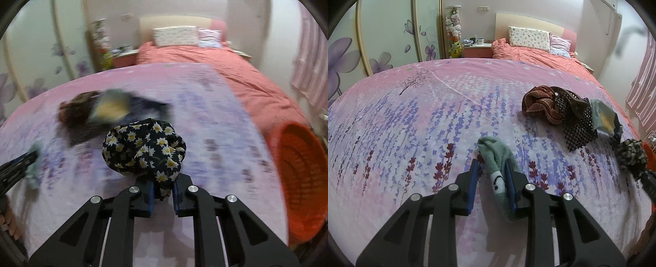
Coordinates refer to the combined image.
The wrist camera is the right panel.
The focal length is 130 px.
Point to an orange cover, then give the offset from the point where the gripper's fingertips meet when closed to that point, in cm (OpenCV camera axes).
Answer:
(533, 55), offset (50.8, -99.2, 112.5)

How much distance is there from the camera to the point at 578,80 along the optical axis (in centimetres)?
32.2

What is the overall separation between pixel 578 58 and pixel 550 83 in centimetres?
254.3

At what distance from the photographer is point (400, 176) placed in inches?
4.43

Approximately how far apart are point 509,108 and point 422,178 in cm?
15.7

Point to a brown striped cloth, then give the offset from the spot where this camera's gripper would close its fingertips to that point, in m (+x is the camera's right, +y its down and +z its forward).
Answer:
(541, 102), offset (0.068, -0.078, 0.029)

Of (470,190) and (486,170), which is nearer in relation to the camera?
(470,190)

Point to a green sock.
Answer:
(497, 162)

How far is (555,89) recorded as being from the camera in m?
0.180

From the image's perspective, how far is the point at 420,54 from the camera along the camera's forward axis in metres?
1.069

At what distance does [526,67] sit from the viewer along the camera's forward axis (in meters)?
0.322

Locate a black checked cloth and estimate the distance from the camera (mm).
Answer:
(578, 129), 158 mm

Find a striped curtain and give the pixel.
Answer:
(641, 92)

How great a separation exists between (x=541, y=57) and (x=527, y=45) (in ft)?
1.240

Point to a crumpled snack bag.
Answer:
(604, 117)

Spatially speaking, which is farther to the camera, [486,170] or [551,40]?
[551,40]

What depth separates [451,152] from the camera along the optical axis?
14.0 centimetres

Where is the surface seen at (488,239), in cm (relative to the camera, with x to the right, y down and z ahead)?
(-0.2, 9.5, 8.4)

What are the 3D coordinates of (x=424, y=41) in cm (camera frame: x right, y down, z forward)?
(-81.5, -112.8, 105.2)

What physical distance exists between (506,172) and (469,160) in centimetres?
4.7

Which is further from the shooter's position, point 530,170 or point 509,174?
point 530,170

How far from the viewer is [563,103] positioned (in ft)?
0.507

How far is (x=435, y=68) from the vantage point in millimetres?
297
